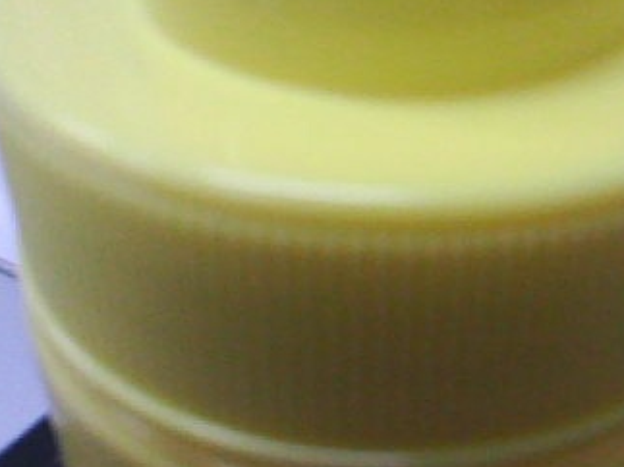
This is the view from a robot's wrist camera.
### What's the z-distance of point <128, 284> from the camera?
6.0 centimetres, roughly.

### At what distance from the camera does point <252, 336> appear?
Looks like 5.8 centimetres.

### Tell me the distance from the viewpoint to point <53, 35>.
Somewhere near 6.6 centimetres.

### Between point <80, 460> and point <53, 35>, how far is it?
About 3.3 centimetres, straight-line.

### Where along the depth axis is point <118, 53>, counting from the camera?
The depth is 6.3 centimetres.

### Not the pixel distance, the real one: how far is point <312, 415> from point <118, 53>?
About 2.7 centimetres.

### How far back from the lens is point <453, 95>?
Somewhere near 5.9 centimetres.

